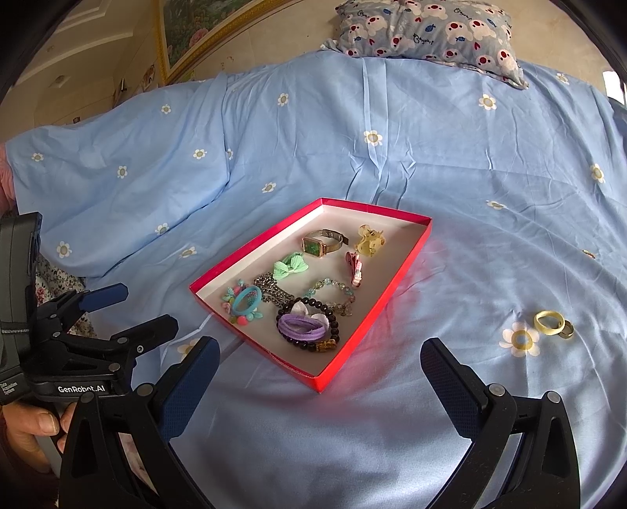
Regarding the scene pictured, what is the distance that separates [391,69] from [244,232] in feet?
1.840

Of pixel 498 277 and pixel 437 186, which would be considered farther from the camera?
pixel 437 186

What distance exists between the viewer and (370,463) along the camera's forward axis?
112mm

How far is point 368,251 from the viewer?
0.312 m

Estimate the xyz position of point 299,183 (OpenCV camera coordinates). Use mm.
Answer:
(-51, -229, 618)

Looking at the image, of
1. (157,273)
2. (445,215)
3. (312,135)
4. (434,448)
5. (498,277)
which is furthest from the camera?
(312,135)

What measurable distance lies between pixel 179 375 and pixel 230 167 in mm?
863

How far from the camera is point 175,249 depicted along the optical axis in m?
0.497

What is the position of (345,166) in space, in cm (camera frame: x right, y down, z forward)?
(6.6, -25.3, 55.8)

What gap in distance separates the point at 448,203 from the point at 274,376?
40.1 cm

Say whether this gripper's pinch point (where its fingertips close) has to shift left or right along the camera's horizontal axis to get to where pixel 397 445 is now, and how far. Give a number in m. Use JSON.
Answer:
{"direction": "right", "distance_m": 0.050}

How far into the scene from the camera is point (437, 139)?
0.454m

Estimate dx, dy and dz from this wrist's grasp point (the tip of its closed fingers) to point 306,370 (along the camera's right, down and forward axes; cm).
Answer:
(-1.2, 5.0, 6.3)

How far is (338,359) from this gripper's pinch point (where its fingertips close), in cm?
5.7

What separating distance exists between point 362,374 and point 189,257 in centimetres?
42.3

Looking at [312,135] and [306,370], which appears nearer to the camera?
[306,370]

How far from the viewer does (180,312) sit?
0.975ft

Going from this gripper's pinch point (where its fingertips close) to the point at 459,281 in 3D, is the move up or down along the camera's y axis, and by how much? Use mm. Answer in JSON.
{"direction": "up", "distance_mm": 21}

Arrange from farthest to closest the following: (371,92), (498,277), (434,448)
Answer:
(371,92) → (498,277) → (434,448)

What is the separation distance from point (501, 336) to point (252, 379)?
0.230 meters

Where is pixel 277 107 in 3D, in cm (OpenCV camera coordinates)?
(-12.7, -50.1, 62.0)

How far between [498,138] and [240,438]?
673 mm

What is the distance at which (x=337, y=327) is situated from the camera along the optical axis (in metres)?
0.221

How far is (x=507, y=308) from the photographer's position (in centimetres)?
19.1

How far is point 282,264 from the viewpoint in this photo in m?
0.297

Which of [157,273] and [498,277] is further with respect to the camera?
[157,273]

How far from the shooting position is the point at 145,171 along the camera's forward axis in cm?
59.8
